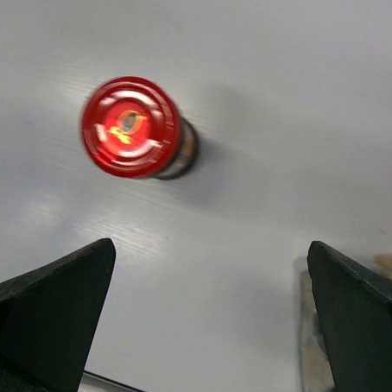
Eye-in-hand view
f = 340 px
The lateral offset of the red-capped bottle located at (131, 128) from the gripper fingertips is 5.3 cm to the left.
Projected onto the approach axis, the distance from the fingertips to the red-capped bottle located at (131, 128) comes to 9.3 cm.
